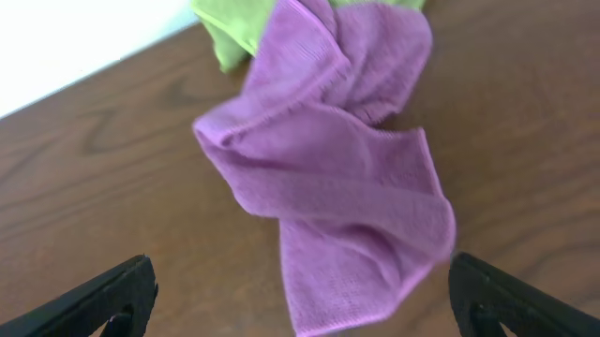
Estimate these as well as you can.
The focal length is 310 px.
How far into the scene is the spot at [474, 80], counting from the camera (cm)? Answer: 21.2 cm
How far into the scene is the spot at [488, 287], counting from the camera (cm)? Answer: 7.6 cm
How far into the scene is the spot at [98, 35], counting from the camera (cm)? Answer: 29.6 cm
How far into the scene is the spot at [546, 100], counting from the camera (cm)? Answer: 19.6 cm
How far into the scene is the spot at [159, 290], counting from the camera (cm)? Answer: 21.6 cm
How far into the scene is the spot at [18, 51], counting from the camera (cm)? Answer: 28.9 cm
